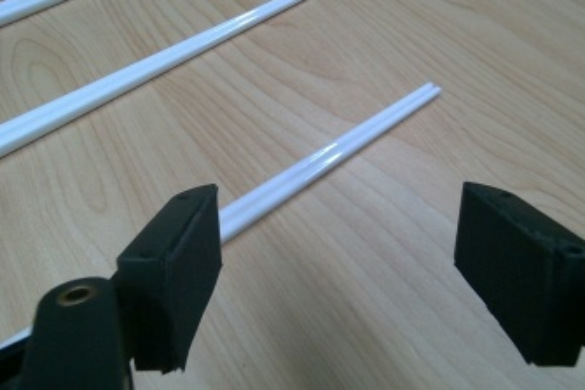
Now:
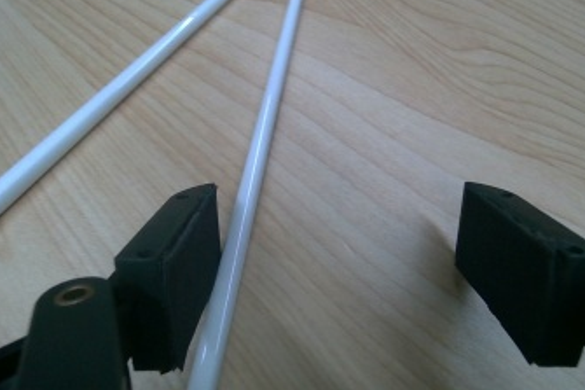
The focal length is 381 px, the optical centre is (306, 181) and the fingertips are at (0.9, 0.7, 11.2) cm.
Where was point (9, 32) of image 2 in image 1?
[162, 127]
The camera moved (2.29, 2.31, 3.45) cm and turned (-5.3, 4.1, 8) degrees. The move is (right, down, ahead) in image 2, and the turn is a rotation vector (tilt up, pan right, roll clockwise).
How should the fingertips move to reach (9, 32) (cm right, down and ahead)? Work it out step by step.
Match in image 1: (162, 127)
Lens distortion: small
Corrected for the turn = (162, 127) rotated by (5.3, -4.1, -8) degrees = (118, 112)
Disparity in x = 118 - 9 = 109 px
Pixels from centre = 118 - 306 = -188 px
Depth = (focal length × move right - pixels from centre × move ahead) / disparity = (381 × 2.29 - (-188) × 3.45) / 109 = (872.49 - (-648.6)) / 109 = 1521.09 / 109 = 14.0 cm
Right of the camera ≈ -11.1 cm
Down from the camera ≈ -5.5 cm
From the fingertips = (right, down, depth) - fingertips = (-11.1, -5.5, 14.0) - (0.9, 0.7, 11.2) = (-12.0, -6.2, 2.8) cm
Would the fingertips close on that exact spot? no
